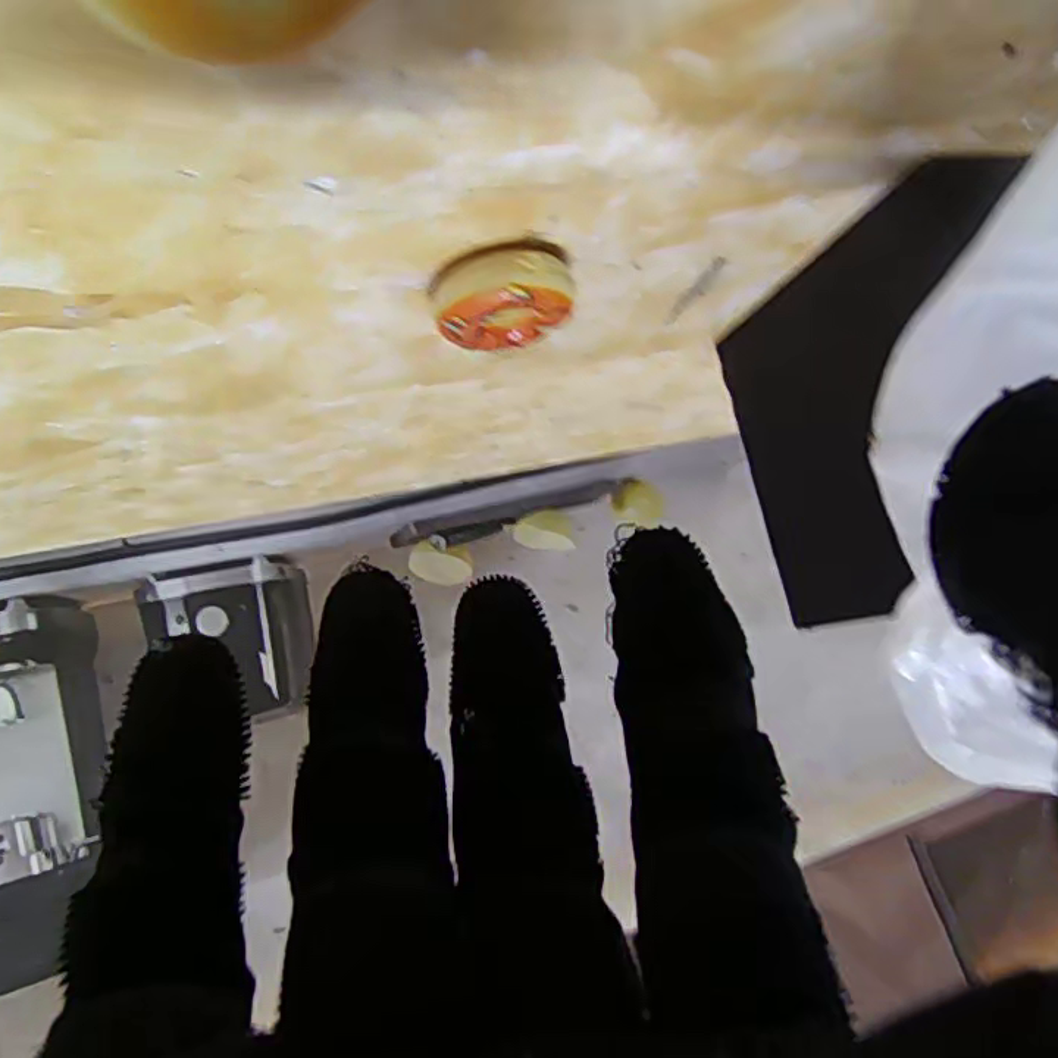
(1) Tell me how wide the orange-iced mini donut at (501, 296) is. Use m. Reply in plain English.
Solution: To fit around the orange-iced mini donut at (501, 296), the fingers should spread 0.048 m.
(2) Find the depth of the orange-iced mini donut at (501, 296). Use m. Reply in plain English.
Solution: The orange-iced mini donut at (501, 296) has a depth from the camera of 0.257 m.
